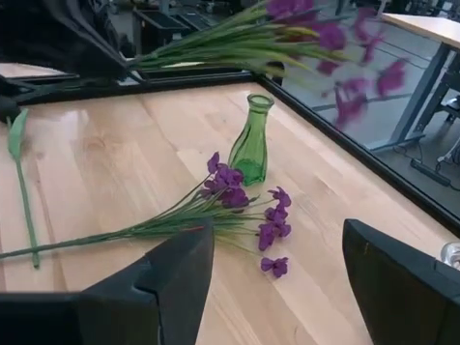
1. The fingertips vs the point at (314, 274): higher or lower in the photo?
The fingertips are higher in the photo.
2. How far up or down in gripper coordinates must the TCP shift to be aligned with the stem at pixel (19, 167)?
The gripper should go 7.9 cm down.
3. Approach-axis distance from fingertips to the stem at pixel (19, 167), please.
Something like 29.3 cm.
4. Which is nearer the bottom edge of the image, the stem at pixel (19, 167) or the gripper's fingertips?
The gripper's fingertips are closer to the bottom edge than the stem at pixel (19, 167).
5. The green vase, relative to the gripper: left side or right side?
The green vase? left.
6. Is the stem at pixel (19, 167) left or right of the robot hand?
That's left.
